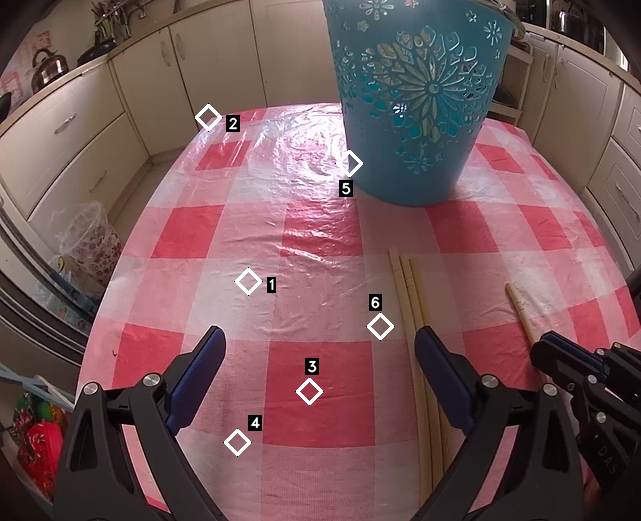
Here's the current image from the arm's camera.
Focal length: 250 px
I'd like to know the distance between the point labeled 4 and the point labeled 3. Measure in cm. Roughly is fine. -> 5
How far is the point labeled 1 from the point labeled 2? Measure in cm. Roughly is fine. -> 117
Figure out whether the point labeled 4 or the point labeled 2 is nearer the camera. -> point labeled 4
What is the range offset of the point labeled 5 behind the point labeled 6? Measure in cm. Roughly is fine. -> 7
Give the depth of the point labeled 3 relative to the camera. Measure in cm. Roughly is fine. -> 11
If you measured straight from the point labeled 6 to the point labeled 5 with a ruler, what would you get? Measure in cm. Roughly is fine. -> 14
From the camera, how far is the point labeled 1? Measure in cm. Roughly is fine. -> 15
